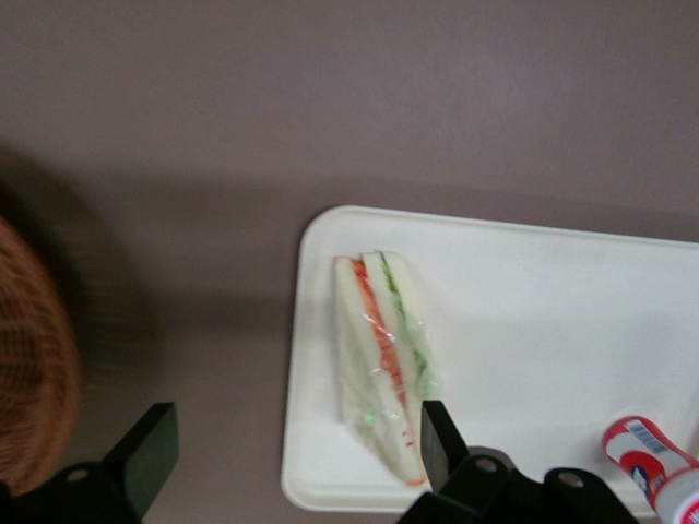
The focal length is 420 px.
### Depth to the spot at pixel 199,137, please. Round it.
Roughly 28 cm

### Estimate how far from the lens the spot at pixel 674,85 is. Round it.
Roughly 30 cm

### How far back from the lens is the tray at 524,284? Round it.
Roughly 33 cm

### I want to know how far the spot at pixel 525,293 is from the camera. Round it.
Roughly 33 cm

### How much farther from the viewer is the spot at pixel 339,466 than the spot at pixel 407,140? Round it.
Roughly 7 cm

